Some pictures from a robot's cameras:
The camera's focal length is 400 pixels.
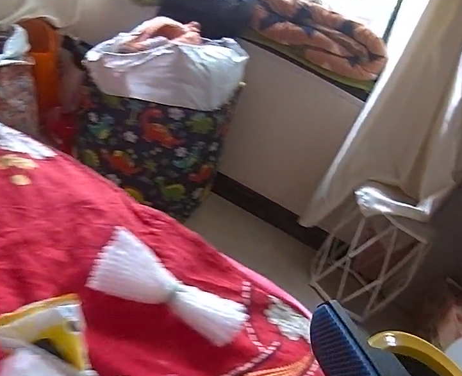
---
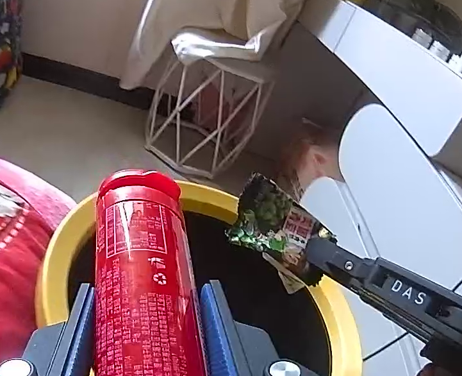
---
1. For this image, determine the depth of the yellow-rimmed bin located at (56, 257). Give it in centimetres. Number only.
24
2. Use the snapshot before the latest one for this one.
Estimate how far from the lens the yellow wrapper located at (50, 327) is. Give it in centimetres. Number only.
24
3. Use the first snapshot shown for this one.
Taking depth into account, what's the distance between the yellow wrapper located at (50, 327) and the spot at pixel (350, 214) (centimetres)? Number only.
130
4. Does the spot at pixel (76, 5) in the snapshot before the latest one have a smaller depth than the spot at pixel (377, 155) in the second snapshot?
No
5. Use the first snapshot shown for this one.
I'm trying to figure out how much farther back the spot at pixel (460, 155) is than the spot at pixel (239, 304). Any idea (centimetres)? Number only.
83
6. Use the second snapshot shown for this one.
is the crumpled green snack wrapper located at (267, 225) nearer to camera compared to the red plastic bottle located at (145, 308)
No
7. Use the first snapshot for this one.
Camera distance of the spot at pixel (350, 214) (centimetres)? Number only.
141
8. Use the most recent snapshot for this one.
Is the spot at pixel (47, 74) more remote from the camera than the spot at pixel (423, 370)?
Yes
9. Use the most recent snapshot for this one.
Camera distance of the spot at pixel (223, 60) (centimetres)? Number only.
111
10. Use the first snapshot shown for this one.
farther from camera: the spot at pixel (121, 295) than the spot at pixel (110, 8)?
No
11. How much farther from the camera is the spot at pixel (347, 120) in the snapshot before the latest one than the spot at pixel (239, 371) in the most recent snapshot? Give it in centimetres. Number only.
139
